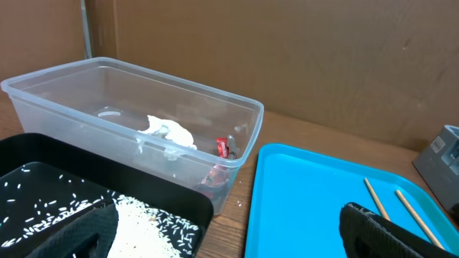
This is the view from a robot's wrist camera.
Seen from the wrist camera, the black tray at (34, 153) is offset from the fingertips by 10.1 inches to the left.
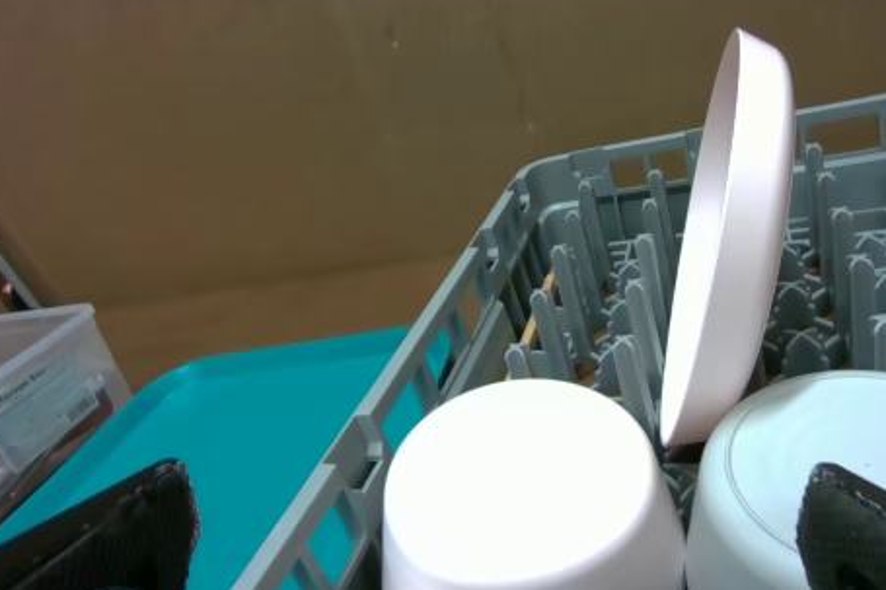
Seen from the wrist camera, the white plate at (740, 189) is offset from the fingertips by 3.1 inches to the right.
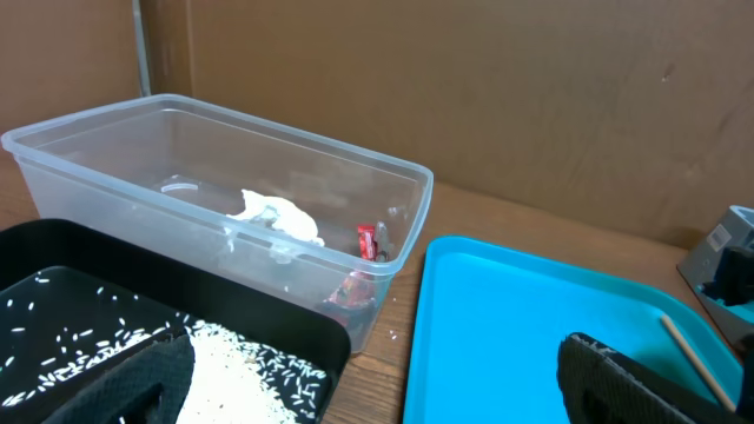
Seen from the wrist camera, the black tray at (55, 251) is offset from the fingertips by 10.1 inches to the left.
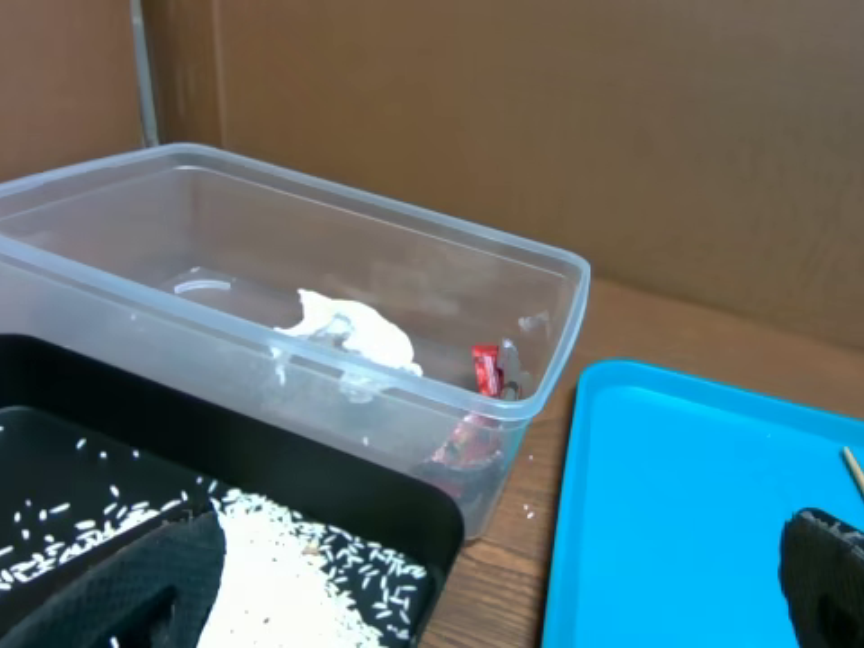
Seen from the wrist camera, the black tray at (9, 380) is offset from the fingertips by 10.2 inches to the left.
